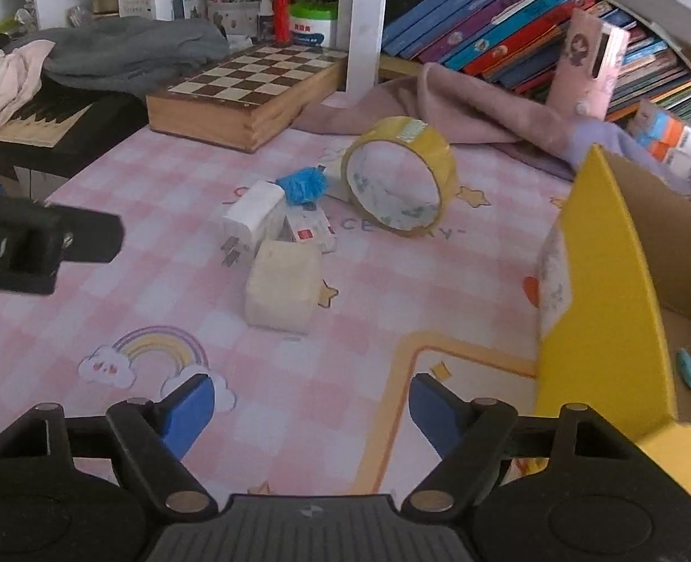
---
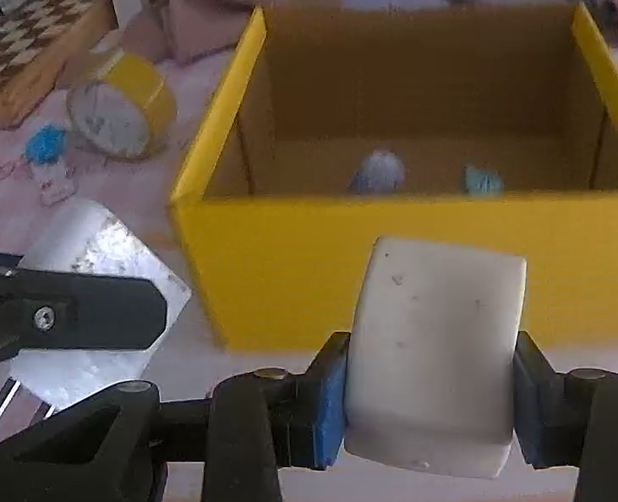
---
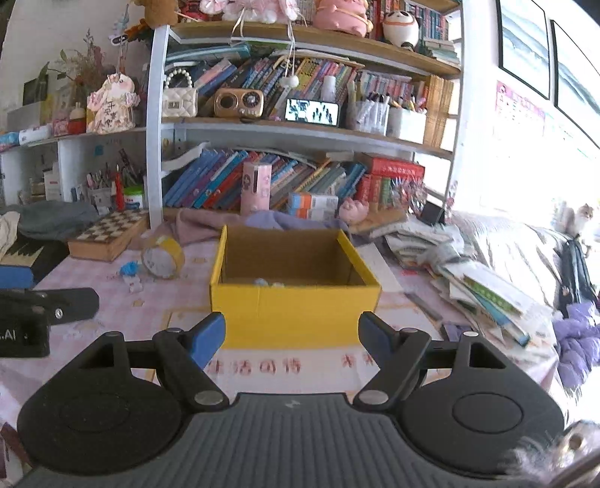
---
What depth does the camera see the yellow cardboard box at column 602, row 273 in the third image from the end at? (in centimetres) 20.2 cm, roughly.
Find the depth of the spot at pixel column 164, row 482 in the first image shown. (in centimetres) The camera is 5.8 cm from the spot at pixel column 164, row 482 in the first image shown.
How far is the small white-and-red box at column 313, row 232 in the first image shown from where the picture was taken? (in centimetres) About 31.0 cm from the camera.
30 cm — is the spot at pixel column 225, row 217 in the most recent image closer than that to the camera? No
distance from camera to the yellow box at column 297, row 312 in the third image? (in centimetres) I'd estimate 39.0 cm.
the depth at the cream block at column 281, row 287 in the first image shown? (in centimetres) Somewhere near 25.4 cm.
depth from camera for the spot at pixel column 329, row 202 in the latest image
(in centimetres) I'd estimate 85.7 cm.
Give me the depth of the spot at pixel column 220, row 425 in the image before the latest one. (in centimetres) Looks like 8.4 cm.
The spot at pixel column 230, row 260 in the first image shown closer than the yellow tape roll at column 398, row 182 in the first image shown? Yes
